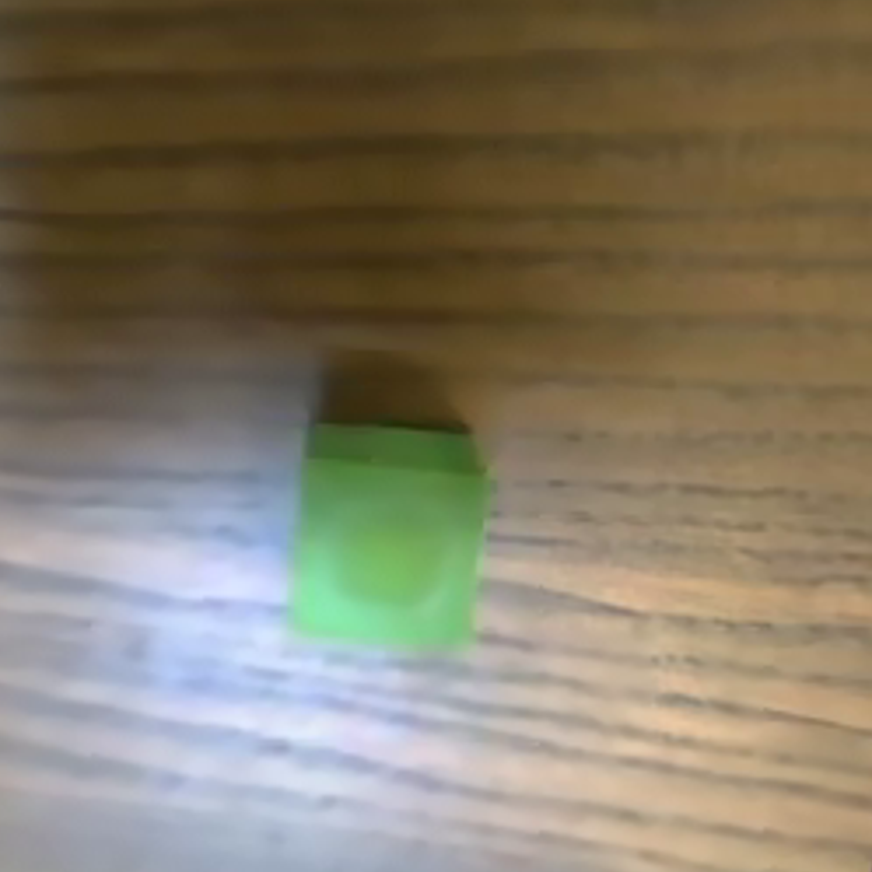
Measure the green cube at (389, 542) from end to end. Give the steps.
Actual size ≈ 3.1 cm
Edges: (380, 642), (401, 430)
Size in pixels = √((401 - 380)² + (642 - 430)²) = 213 px
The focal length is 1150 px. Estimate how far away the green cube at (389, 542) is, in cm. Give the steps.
Distance from the camera = focal length × actual size / size in pixels = 1150 × 3.1 / 213 = 16.7 cm
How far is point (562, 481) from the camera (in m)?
0.188
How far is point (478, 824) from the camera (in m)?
0.198
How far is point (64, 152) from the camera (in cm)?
18.0
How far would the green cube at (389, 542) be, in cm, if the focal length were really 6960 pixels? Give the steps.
Distance from the camera = focal length × actual size / size in pixels = 6960 × 3.1 / 213 = 101.3 cm
